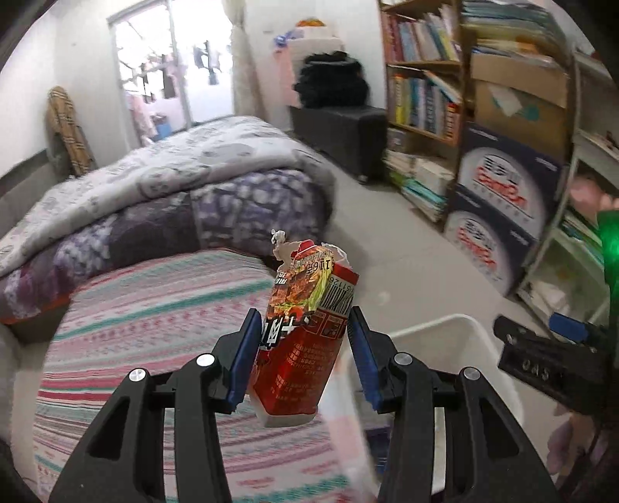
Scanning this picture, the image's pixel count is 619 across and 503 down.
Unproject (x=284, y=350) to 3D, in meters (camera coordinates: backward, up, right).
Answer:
(-0.104, -0.044, -0.009)

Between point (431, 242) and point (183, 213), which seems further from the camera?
point (431, 242)

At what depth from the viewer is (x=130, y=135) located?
181.7 cm

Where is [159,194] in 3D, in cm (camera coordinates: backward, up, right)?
(-52.1, 16.1, -37.9)

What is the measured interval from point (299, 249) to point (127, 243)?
53.9 centimetres

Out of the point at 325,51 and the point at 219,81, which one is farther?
the point at 219,81

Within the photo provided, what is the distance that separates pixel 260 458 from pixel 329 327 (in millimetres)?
212

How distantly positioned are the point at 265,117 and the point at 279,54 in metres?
0.70

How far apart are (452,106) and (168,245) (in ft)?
3.23

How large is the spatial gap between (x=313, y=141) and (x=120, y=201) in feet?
5.14

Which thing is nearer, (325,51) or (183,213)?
(183,213)

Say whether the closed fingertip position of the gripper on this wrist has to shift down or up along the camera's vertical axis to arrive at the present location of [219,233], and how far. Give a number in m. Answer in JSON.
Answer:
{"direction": "up", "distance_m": 0.085}

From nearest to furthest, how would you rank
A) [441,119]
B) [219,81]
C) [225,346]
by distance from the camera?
[225,346], [441,119], [219,81]

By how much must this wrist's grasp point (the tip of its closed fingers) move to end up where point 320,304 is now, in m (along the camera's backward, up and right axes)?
(0.024, 0.013, 0.007)

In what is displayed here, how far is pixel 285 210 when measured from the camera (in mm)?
509

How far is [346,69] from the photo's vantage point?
1331 mm

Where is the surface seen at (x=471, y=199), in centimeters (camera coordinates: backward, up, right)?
(-65.2, 19.5, 57.0)

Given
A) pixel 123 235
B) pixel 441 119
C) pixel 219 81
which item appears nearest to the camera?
pixel 123 235

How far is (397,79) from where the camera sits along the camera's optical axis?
0.81m

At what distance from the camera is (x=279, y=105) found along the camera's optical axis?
6.812 feet

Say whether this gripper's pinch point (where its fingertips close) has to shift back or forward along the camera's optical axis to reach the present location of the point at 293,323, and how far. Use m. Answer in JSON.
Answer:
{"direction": "back", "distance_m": 0.022}

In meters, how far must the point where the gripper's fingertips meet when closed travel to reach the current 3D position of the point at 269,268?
0.46

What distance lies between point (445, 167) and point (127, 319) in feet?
3.75

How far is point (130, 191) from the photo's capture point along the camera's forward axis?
500 millimetres

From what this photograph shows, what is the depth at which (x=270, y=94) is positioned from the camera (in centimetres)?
197.7

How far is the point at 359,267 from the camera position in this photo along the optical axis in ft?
2.57

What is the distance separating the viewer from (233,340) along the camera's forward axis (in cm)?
9.3
